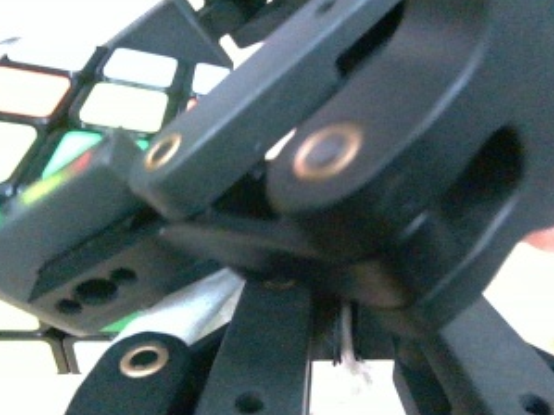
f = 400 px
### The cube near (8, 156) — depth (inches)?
2.2 in.

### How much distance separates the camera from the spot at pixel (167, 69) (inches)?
3.4 in.

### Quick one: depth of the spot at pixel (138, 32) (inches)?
3.4 in.

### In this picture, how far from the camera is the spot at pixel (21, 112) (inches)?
2.5 in.

